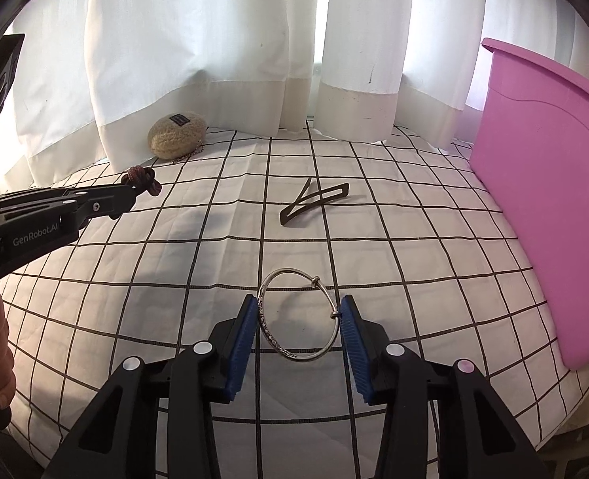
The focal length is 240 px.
Pixel column 123, row 386 is at a depth of five centimetres.
Pixel column 436, row 105 sits twenty-five centimetres from the camera.
Of pixel column 150, row 333 and pixel column 282, row 236, the one in front from the camera's view is pixel column 150, row 333.
In the real scene, pixel column 436, row 105 and pixel column 150, row 333 are separated by thirty-nine centimetres, point to point.
